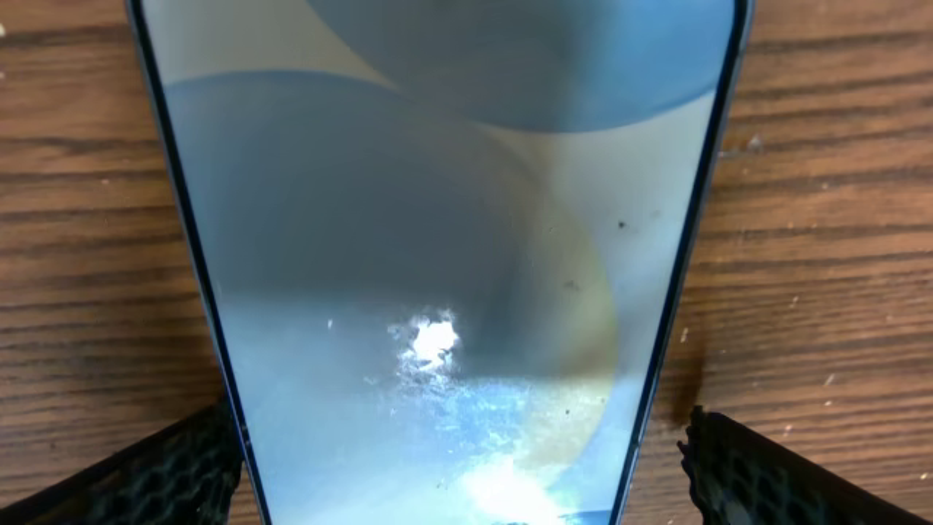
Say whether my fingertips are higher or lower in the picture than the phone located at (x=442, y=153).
In the picture, the fingertips appear lower than the phone located at (x=442, y=153).
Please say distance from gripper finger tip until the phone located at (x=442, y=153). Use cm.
From the fingertips, the distance to the phone located at (x=442, y=153) comes to 5.6 centimetres.
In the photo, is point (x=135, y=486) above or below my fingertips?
Point (x=135, y=486) appears below the fingertips in the photo.
